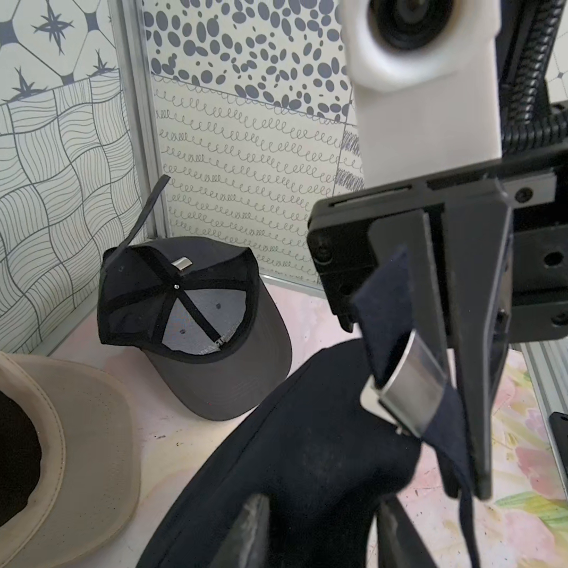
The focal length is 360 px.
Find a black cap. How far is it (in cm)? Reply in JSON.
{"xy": [186, 302], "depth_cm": 56.2}
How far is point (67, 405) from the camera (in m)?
0.369
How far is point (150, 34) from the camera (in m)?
0.535
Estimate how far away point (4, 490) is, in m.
0.344
